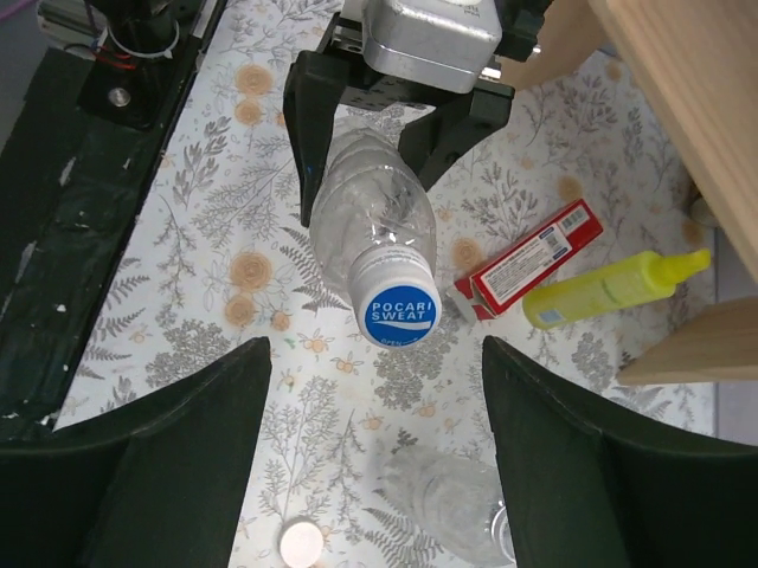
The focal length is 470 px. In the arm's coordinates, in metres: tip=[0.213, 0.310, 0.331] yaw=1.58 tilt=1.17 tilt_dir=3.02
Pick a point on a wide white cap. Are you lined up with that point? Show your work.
Wide white cap: at (393, 292)
Spot straight below the gripper: (367, 353)
Error right in the image ≈ 0.005 m
Error up in the image ≈ 0.018 m
Image right, in the arm's axes = (cos(yaw), sin(yaw)) = (cos(1.58), sin(1.58)) = (-0.009, 1.000)
Image up, in the arm's axes = (-sin(yaw), cos(yaw)) = (-1.000, -0.009)
Move = error right · image right + error up · image up = 0.005 · (-0.009, 1.000) + 0.018 · (-1.000, -0.009) = (-0.018, 0.005) m
New position = tip + move = (0.213, 0.310) + (-0.018, 0.005) = (0.195, 0.315) m
Length of the move = √((-0.018)² + 0.005²) = 0.019 m
Lined up (within 0.02 m)? 0.019 < 0.02, so yes
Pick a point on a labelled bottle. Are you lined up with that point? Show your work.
Labelled bottle: at (372, 218)
Spot straight below the gripper: (367, 353)
Error right in the image ≈ 0.003 m
Error up in the image ≈ 0.053 m
Image right, in the arm's axes = (cos(yaw), sin(yaw)) = (cos(1.58), sin(1.58)) = (-0.009, 1.000)
Image up, in the arm's axes = (-sin(yaw), cos(yaw)) = (-1.000, -0.009)
Move = error right · image right + error up · image up = 0.003 · (-0.009, 1.000) + 0.053 · (-1.000, -0.009) = (-0.053, 0.003) m
New position = tip + move = (0.213, 0.310) + (-0.053, 0.003) = (0.160, 0.313) m
Length of the move = √((-0.053)² + 0.003²) = 0.053 m
Lined up (within 0.02 m)? 0.053 ≥ 0.02, so no
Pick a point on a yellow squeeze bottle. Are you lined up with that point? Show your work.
Yellow squeeze bottle: at (646, 277)
Spot straight below the gripper: (367, 353)
Error right in the image ≈ 0.273 m
Error up in the image ≈ 0.091 m
Image right, in the arm's axes = (cos(yaw), sin(yaw)) = (cos(1.58), sin(1.58)) = (-0.009, 1.000)
Image up, in the arm's axes = (-sin(yaw), cos(yaw)) = (-1.000, -0.009)
Move = error right · image right + error up · image up = 0.273 · (-0.009, 1.000) + 0.091 · (-1.000, -0.009) = (-0.093, 0.272) m
New position = tip + move = (0.213, 0.310) + (-0.093, 0.272) = (0.120, 0.582) m
Length of the move = √((-0.093)² + 0.272²) = 0.287 m
Lined up (within 0.02 m)? 0.287 ≥ 0.02, so no
